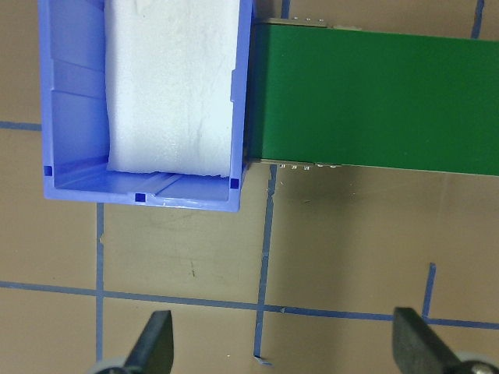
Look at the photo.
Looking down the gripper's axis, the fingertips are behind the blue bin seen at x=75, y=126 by 9.8 in.
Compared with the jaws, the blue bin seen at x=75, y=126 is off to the left.
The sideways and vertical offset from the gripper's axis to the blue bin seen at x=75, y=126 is 8.2 in to the left and 3.9 in up.
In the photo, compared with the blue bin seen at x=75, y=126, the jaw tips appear lower.
